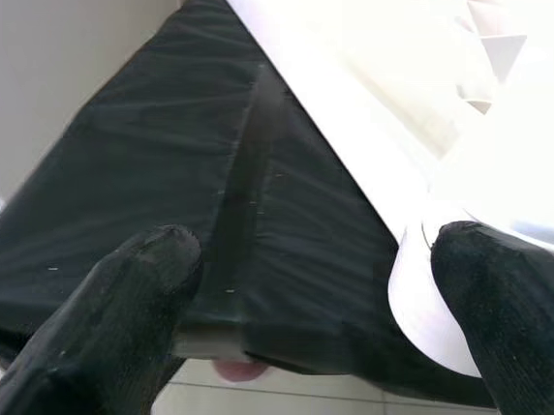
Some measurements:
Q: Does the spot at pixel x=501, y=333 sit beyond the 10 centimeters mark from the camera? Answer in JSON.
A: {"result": false}
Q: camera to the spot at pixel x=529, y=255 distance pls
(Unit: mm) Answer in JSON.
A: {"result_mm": 72}
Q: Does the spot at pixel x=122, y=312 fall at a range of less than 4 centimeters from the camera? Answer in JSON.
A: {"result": false}
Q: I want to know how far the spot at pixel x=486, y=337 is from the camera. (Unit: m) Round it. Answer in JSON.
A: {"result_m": 0.07}
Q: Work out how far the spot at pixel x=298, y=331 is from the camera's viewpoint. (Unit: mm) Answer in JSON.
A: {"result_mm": 160}
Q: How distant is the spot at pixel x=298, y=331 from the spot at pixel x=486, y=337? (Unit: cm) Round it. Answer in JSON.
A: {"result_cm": 9}
